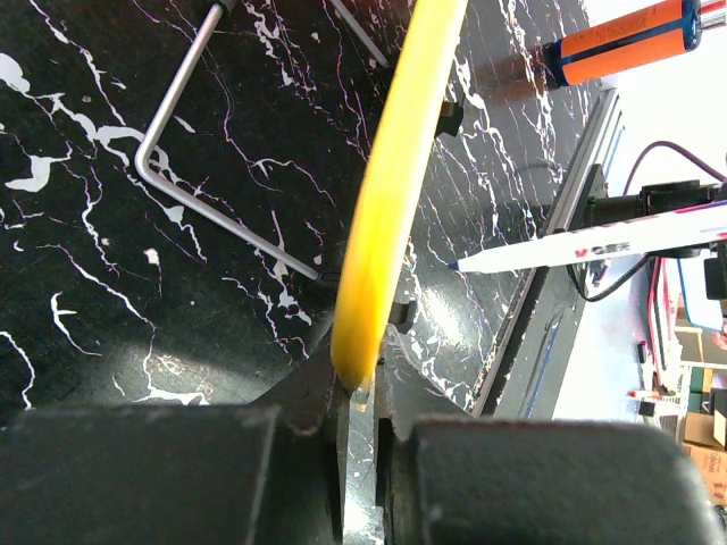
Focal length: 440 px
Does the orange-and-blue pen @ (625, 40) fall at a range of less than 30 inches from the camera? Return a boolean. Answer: true
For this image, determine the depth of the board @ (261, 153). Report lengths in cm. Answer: It's roughly 22.1 centimeters from the lens.
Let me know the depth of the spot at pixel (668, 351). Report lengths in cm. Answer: The camera is 102.4 centimeters from the spot at pixel (668, 351).
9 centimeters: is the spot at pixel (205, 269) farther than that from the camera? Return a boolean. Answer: true
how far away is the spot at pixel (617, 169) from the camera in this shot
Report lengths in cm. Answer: Somewhere near 74.1 centimeters.
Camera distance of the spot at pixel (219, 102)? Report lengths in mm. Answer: 204 millimeters.
